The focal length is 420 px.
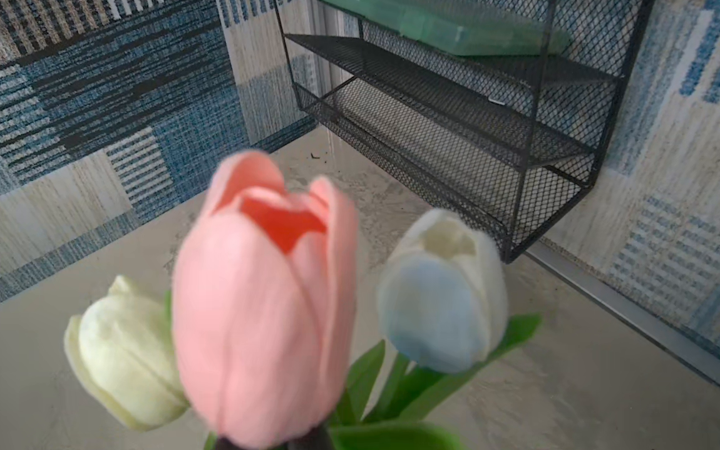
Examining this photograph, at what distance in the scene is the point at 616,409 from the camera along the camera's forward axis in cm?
41.7

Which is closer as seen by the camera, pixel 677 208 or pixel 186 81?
pixel 677 208

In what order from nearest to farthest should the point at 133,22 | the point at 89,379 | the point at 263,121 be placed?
the point at 89,379 → the point at 133,22 → the point at 263,121

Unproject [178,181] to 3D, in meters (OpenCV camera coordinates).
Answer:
(-0.289, -0.064, 0.627)

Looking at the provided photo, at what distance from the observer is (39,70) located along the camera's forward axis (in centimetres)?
41.6

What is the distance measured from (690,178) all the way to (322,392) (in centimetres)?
42.3

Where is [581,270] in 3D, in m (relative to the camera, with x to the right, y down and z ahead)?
(0.221, 0.038, 0.507)

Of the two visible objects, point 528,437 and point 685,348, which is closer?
point 528,437

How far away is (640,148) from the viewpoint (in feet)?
1.360

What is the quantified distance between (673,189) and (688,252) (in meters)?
0.056

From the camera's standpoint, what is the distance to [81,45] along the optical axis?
43.2cm

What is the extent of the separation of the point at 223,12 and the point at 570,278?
0.509m

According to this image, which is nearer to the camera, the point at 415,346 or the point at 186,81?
the point at 415,346

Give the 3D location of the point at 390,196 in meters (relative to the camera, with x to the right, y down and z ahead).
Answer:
(0.035, -0.038, 0.580)

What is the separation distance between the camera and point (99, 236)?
1.917 ft

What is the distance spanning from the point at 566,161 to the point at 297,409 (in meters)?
0.436

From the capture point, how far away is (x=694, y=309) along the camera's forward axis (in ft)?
1.502

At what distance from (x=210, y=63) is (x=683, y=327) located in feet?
1.934

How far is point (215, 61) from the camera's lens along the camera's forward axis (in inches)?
22.12

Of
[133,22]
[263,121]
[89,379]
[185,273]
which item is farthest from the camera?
[263,121]

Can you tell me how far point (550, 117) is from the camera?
17.49 inches

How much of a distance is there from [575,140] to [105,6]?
0.521 metres

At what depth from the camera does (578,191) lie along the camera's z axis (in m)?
0.451
